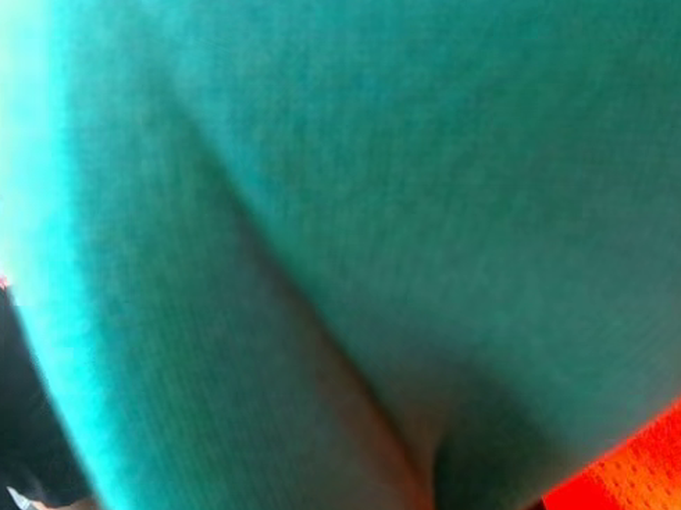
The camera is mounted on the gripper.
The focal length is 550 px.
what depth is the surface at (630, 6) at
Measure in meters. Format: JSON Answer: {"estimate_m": 0.052}
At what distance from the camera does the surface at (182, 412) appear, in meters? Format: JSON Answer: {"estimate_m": 0.050}
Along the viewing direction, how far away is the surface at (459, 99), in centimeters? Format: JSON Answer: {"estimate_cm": 5.3}
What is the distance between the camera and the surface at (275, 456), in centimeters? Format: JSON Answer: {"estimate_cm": 5.3}
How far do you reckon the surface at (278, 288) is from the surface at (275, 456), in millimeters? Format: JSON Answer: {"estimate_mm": 17}
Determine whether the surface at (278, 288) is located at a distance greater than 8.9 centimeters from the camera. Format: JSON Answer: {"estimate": false}
